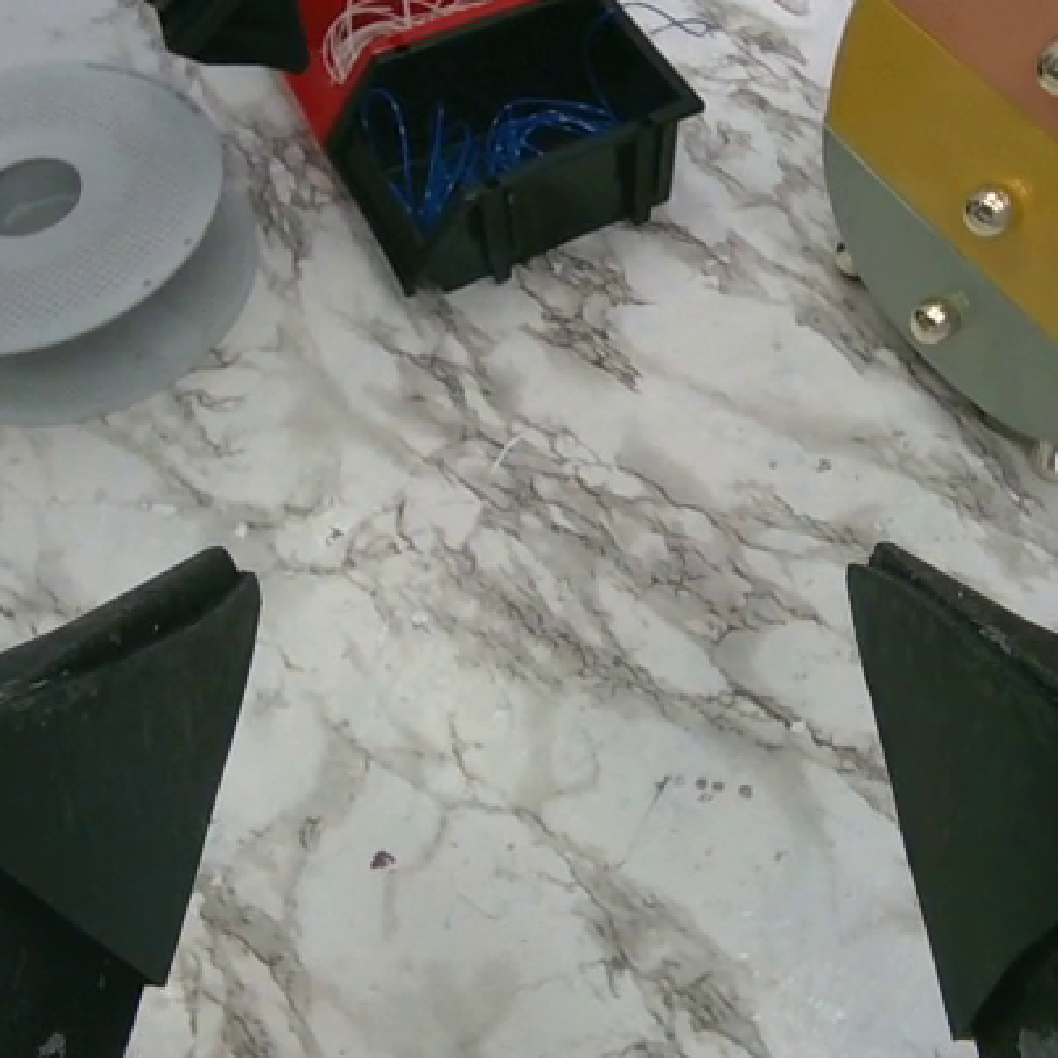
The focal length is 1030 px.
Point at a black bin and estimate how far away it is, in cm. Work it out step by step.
Pixel: (426, 119)
Edges: (357, 202), (672, 71)
Size in pixels = √((672 − 357)² + (202 − 71)²) = 341 px
Actual size ≈ 18.8 cm
Distance from the camera = focal length × actual size ÷ size in pixels = 1030 × 18.8 ÷ 341 = 56.8 cm
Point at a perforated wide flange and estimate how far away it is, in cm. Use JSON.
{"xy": [30, 206], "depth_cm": 53.9}
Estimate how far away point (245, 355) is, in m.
0.553
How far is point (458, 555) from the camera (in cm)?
49.6
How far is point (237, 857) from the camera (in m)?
0.427
